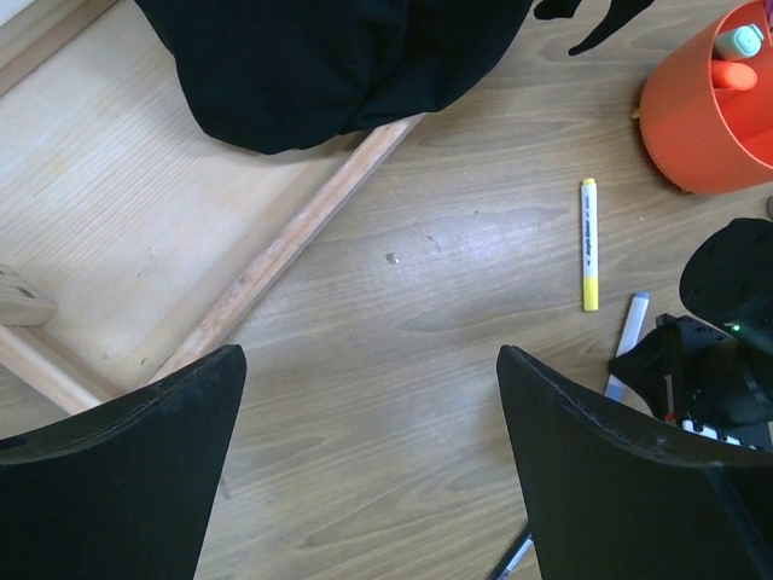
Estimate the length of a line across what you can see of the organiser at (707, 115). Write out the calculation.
Real size ~ 13.9 cm
Opposite edges: (704, 29), (704, 193)
Size in the image = 193 - 29 = 164 px
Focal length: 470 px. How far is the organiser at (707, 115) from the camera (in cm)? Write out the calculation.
Distance = focal length * real size / size in the image = 470 * 13.9 / 164 = 39.8 cm
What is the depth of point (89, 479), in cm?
7.4
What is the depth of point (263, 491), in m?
0.349
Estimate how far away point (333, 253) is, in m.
0.377
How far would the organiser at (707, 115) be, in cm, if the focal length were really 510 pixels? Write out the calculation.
Distance = focal length * real size / size in the image = 510 * 13.9 / 164 = 43.2 cm
